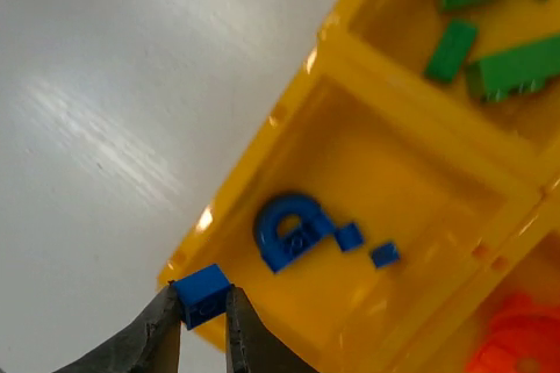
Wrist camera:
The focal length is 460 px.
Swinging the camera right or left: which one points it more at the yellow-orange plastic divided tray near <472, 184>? right
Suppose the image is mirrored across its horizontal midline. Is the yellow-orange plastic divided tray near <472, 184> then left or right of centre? right
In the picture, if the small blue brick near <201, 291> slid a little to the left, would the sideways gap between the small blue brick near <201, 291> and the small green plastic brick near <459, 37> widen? yes
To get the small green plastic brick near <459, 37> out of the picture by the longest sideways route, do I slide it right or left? left
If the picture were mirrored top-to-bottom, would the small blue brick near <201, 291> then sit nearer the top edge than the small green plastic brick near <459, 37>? yes
